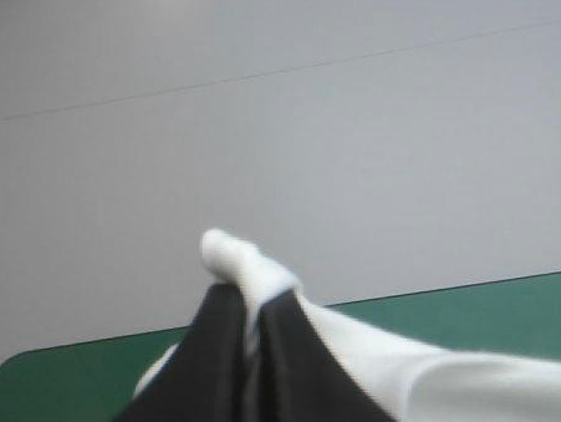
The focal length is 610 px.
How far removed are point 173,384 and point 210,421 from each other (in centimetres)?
1.1

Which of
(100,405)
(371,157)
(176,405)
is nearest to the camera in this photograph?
(176,405)

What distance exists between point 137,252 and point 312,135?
0.937ft

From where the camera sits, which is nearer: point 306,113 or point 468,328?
point 468,328

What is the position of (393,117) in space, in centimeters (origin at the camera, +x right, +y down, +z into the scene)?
(15.5, -12.9, 84.8)

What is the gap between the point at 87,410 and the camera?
559 millimetres

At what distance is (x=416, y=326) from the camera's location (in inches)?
22.58

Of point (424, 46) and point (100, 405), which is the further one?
point (424, 46)

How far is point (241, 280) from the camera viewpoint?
0.118 meters

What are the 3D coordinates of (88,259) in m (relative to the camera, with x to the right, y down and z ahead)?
(-0.238, 0.060, 0.762)

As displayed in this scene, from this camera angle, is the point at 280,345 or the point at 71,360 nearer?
the point at 280,345

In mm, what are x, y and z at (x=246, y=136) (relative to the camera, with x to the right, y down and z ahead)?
(-48, -107, 870)

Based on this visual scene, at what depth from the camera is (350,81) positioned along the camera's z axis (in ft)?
3.007

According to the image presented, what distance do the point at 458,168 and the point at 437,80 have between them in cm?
18.2

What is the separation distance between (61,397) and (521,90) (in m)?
0.682

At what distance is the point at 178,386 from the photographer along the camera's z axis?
0.271ft

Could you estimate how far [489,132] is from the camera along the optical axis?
800 mm

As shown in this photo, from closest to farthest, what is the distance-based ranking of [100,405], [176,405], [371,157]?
[176,405] → [100,405] → [371,157]

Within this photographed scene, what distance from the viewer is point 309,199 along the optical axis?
769 millimetres

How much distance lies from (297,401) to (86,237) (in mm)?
752

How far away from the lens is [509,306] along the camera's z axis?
57.6 cm

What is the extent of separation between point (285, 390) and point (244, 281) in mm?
37

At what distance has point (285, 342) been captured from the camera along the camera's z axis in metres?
0.094
